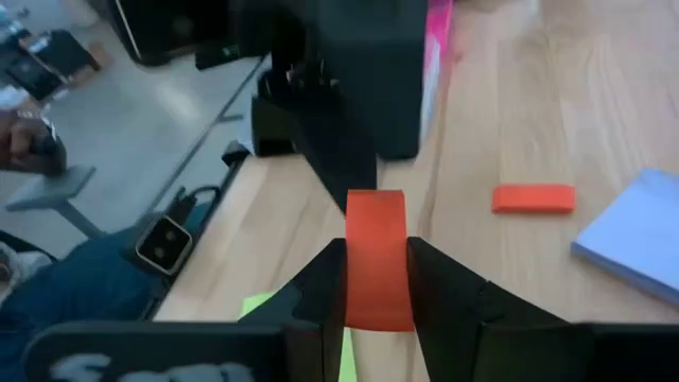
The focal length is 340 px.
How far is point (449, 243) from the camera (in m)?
0.24
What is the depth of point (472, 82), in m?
0.35
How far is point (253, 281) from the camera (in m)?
0.29
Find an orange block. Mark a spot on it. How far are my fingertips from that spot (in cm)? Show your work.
Where the fingertips would meet: at (373, 252), depth ≈ 10.9 cm
Orange block: at (378, 295), depth ≈ 9.9 cm
Ahead = object depth − fingertip depth = 9.9 − 10.9 = -1.0 cm
Right of the fingertips ≈ 0.0 cm
Down from the fingertips ≈ 1.1 cm
Straight-line distance = √(ahead² + right² + down²) = √((-1.0)² + 0.0² + 1.1²) = 1.5 cm
